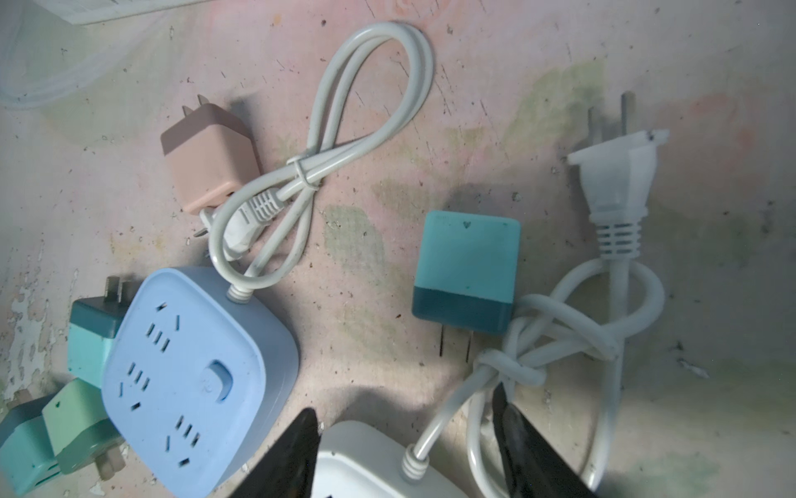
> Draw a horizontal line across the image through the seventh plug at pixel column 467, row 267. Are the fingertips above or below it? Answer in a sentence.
In the image, the fingertips are below the seventh plug at pixel column 467, row 267.
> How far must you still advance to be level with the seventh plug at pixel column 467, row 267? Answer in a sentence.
Along the tool axis, the seventh plug at pixel column 467, row 267 sits beyond the tool tip by 4.0 centimeters.
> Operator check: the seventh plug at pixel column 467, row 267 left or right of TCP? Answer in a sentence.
To center on the seventh plug at pixel column 467, row 267, the arm must translate right.
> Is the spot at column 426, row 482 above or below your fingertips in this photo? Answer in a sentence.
In the photo, the spot at column 426, row 482 is below the fingertips.
